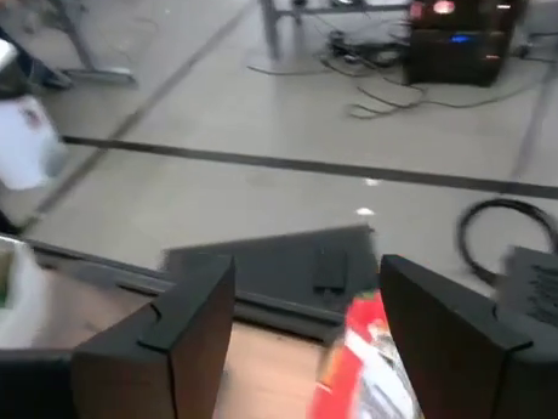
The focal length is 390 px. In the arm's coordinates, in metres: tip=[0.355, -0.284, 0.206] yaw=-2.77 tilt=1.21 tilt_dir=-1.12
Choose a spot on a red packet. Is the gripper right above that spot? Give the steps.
Red packet: at (364, 364)
Spot straight below the gripper: (331, 377)
Error right in the picture ~ 0.013 m
Error up in the picture ~ 0.003 m
Picture right, in the arm's axes = (cos(yaw), sin(yaw)) = (cos(-2.77), sin(-2.77)) = (-0.932, -0.363)
Picture up, in the arm's axes = (-sin(yaw), cos(yaw)) = (0.363, -0.932)
Move = error right * picture right + error up * picture up = 0.013 * (-0.932, -0.363) + 0.003 * (0.363, -0.932) = (-0.011, -0.008) m
Target = tip + move = (0.355, -0.284) + (-0.011, -0.008) = (0.344, -0.292) m
Distance to move = sqrt((-0.011)**2 + (-0.008)**2) = 0.014 m
Lined up (within 0.02 m)? 0.014 < 0.02, so yes
